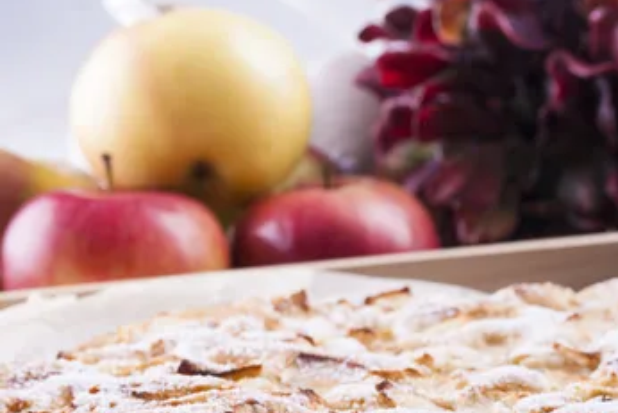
If I drew a straight line from the red apple at pixel column 333, row 224 to the yellow apple at pixel column 193, row 106, how long would it be? In mm, please. Approx. 65 mm
Give me the width of the yellow apple at pixel column 193, row 106, please. In mm, please. Approx. 80 mm
Longest side of the red apple at pixel column 333, row 224 — how long? In mm, please. Approx. 64 mm
